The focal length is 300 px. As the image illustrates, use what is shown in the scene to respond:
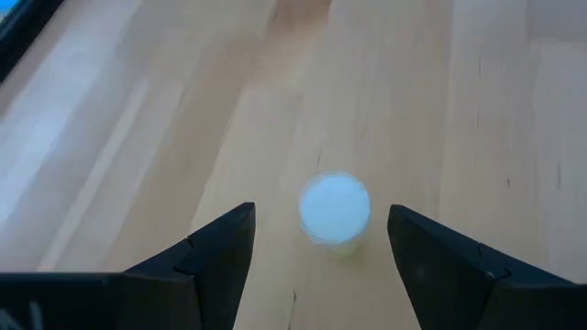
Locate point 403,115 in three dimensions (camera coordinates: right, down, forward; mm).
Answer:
(69, -34, 191)

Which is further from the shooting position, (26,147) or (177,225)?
(26,147)

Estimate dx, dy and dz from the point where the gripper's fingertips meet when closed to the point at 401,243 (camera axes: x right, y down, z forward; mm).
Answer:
(24, 5, -15)

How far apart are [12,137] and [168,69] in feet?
0.467

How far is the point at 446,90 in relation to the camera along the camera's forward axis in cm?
19.2

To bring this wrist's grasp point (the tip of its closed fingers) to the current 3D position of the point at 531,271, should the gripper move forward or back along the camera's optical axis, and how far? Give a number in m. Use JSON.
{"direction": "back", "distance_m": 0.049}

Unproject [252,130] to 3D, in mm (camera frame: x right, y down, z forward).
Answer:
(-30, -26, 206)

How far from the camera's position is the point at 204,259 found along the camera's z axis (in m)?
0.064

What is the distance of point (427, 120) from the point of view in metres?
0.186

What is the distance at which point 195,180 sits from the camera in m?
0.198

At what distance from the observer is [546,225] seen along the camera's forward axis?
15.1 centimetres

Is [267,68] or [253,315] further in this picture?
[267,68]

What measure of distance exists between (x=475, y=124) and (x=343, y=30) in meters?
0.119

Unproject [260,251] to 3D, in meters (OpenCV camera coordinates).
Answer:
(-0.021, 0.048, 0.171)

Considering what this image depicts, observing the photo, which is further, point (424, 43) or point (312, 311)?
point (424, 43)

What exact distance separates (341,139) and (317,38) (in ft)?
0.306

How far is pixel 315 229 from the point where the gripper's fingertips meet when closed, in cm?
0.5

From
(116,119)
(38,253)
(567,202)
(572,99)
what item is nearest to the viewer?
(567,202)

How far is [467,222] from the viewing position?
15.8 cm

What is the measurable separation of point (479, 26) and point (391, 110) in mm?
94

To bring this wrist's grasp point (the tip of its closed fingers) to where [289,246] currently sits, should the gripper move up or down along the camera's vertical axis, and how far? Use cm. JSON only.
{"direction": "down", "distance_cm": 2.6}

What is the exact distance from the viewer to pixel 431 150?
17.8cm

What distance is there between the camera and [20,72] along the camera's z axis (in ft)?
0.919

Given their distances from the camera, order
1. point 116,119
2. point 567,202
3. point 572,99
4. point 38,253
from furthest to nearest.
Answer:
point 116,119 → point 38,253 → point 572,99 → point 567,202

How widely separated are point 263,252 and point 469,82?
6.66 inches

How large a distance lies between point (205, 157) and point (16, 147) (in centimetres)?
17.1

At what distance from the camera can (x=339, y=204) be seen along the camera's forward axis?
0.110 m
